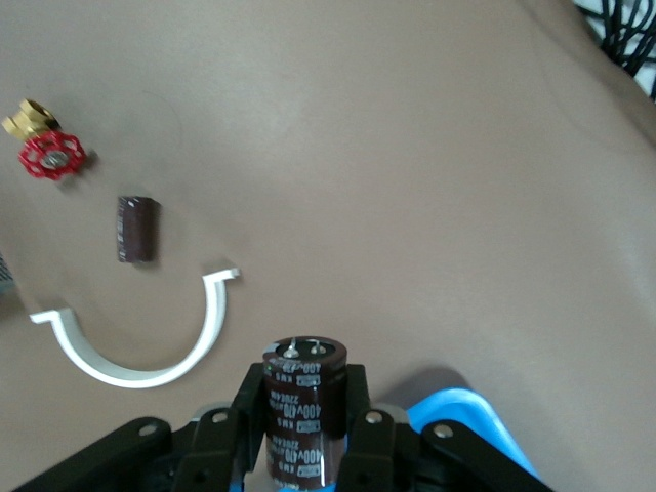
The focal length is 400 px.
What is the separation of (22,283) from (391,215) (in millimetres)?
374

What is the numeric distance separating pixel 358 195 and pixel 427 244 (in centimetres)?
8.1

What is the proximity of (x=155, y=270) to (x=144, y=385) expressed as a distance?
0.110 m

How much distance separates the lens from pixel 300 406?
0.427ft

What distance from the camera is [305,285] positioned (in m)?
0.383

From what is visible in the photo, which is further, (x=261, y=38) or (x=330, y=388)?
(x=261, y=38)

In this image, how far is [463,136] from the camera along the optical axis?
369 millimetres

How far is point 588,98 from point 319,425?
387 mm

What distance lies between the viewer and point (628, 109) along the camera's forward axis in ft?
1.183

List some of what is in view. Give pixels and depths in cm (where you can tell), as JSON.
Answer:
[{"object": "dark brown capacitor", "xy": [306, 405], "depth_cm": 13.0}, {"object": "red valve", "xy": [52, 155], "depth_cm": 35.2}, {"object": "white half-ring clamp", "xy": [142, 377]}]

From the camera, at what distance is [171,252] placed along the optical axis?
0.387m

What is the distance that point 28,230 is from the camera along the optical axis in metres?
0.393

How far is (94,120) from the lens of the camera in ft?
1.260

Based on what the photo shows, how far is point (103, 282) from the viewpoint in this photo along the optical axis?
1.286 ft

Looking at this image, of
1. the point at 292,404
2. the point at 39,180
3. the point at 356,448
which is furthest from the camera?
the point at 39,180

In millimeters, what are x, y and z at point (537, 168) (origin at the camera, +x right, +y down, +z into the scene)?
(192, -76, 367)

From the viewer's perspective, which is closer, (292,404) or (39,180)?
(292,404)

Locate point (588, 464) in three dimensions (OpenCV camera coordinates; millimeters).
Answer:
(248, 207, 379)
